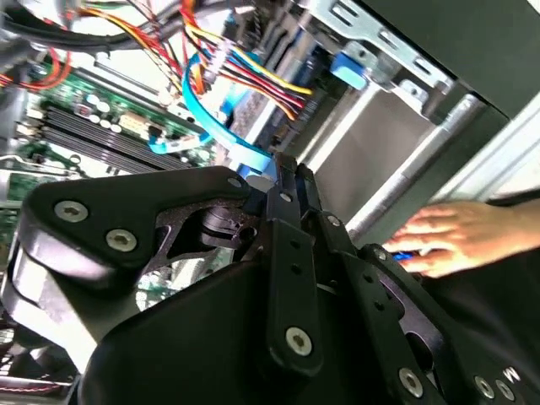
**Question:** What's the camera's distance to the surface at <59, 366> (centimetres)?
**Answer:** It's 31.7 centimetres away.

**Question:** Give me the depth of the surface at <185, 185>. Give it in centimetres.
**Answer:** It's 9.7 centimetres away.

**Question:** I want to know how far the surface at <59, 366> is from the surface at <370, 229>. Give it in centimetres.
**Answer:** 32.0 centimetres or so.

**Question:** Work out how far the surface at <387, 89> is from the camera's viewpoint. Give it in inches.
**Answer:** 6.6 inches, roughly.

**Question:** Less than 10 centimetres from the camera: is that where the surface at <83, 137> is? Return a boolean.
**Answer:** false

